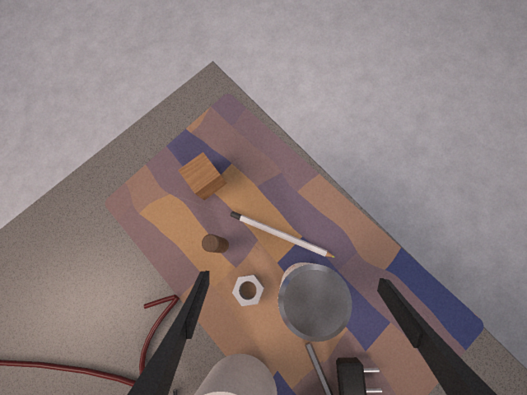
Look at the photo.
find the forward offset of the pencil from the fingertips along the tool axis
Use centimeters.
It's 19.1 cm.
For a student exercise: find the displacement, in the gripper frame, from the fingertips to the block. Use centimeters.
Travel 9.0 cm to the left, 0.4 cm up and 20.6 cm forward.
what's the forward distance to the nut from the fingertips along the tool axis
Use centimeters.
15.3 cm or so.
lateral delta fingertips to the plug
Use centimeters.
7.9 cm to the right, more or less.
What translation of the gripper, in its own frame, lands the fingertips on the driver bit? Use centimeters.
Move the gripper 4.5 cm to the right, 19.1 cm down and 11.4 cm forward.
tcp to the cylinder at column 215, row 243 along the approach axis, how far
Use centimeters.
Around 15.0 cm forward.
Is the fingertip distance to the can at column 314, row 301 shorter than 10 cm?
Yes.
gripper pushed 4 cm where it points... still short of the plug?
Yes.
